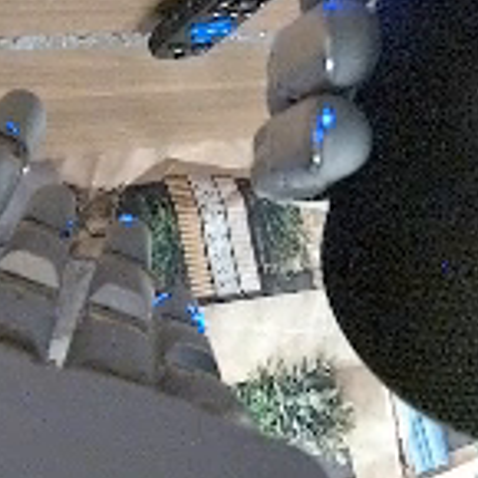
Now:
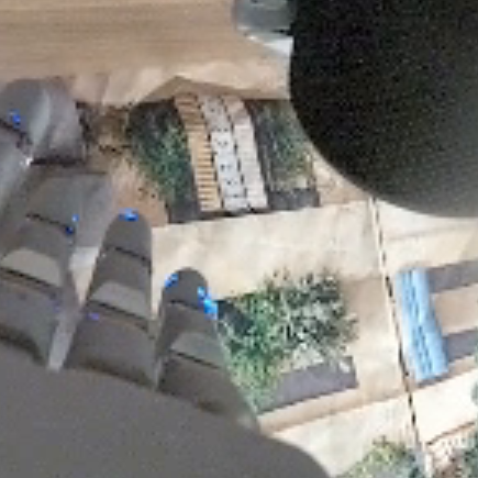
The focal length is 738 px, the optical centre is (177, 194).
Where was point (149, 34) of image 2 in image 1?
[140, 118]
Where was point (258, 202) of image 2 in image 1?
[251, 287]
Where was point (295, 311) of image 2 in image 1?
[289, 400]
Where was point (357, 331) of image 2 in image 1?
[354, 420]
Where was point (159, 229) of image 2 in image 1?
hidden
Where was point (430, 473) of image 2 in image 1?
out of view
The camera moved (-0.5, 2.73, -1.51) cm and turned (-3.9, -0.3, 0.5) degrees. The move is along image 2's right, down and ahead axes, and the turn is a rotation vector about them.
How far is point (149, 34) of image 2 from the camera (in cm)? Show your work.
Same point in image 1: (140, 118)
Lens distortion: small, but non-square pixels can throw off triangulation
Estimated depth ~ 63.3 cm
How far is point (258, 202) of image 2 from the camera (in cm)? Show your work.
Same point in image 1: (251, 287)
Lens distortion: small, but non-square pixels can throw off triangulation
Estimated depth ~ 77.3 cm
